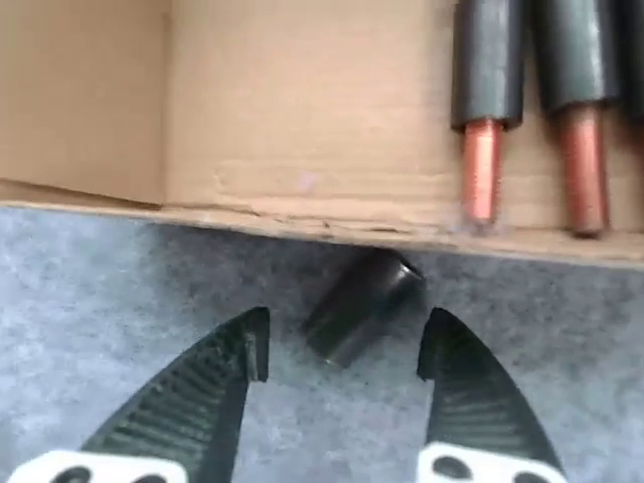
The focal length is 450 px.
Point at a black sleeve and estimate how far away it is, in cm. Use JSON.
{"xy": [365, 300], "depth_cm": 13.7}
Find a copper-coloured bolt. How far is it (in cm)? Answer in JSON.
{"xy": [482, 161], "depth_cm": 12.5}
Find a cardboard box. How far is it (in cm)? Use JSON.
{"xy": [303, 192], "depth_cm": 14.8}
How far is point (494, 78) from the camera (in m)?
0.121
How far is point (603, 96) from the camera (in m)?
0.114
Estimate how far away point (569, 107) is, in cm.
12.0
